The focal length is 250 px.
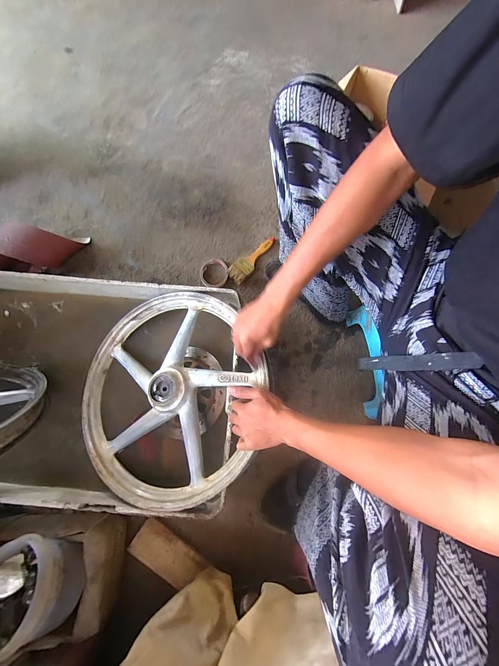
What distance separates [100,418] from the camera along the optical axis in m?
0.594

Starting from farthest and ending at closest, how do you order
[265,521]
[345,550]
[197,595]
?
[265,521] → [197,595] → [345,550]

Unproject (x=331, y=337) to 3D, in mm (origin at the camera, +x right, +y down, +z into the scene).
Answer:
(229, 12, 713)

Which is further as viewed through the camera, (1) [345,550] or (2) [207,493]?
(2) [207,493]

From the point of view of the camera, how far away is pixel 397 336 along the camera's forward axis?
449mm

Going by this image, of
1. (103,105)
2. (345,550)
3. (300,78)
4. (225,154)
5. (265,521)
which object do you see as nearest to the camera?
(345,550)

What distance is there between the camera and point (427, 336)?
39.6 centimetres

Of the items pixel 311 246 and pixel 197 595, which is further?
pixel 197 595

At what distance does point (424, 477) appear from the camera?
0.225 m

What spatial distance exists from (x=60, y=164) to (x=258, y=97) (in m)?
0.747

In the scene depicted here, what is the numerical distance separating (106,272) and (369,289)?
0.695m

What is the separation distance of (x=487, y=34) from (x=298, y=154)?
219 millimetres

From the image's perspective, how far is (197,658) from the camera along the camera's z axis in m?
0.415

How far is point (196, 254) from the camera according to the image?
0.766 meters

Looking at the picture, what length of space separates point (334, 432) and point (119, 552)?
0.516 meters

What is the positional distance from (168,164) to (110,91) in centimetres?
67.5

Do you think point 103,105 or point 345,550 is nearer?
point 345,550

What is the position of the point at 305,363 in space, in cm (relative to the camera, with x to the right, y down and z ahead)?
(15.4, 8.2, 69.4)

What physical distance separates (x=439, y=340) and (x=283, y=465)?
0.436 metres

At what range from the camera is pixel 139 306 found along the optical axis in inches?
24.48

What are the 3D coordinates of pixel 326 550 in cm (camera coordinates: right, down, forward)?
(10.6, 29.8, 35.0)

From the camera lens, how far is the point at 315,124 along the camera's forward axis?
0.347 m

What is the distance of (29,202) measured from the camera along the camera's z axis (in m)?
0.803
